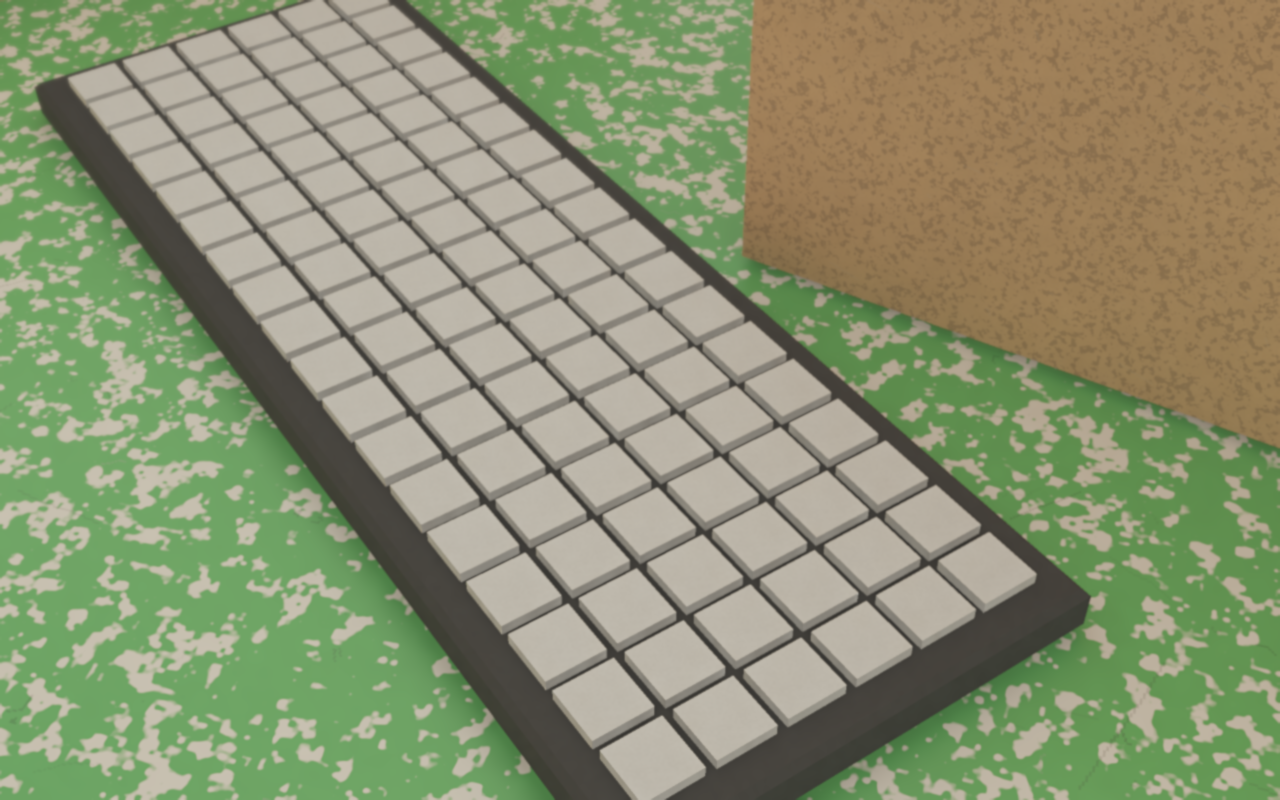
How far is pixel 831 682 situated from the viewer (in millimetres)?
363

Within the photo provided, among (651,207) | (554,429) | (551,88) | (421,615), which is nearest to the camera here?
(421,615)

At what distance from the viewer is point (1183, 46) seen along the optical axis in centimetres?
38.3

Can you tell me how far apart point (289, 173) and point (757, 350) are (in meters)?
0.16

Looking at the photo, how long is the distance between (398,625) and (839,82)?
18.3 centimetres

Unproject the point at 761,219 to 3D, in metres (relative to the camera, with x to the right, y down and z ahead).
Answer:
(0.036, -0.053, 0.485)

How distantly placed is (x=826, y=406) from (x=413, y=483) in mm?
108

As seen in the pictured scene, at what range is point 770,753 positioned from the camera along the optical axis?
35.3 cm

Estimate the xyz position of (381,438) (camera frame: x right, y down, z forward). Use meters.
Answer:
(-0.066, 0.010, 0.420)

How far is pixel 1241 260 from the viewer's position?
40.9 centimetres

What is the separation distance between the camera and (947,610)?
0.38 metres

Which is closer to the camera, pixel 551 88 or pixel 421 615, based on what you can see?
pixel 421 615

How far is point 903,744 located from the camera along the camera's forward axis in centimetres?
37.1

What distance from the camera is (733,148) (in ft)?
1.79

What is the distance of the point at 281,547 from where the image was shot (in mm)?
416

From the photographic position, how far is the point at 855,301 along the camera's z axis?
1.595ft

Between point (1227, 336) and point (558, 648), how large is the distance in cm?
19.1

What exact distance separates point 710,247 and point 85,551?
203 millimetres

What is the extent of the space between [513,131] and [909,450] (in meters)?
0.18

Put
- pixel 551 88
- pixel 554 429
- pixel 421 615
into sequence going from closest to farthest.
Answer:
1. pixel 421 615
2. pixel 554 429
3. pixel 551 88

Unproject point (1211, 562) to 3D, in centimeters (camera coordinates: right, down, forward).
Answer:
(14.2, 4.0, 41.0)

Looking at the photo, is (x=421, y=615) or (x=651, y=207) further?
(x=651, y=207)

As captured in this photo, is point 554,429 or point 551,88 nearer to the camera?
point 554,429
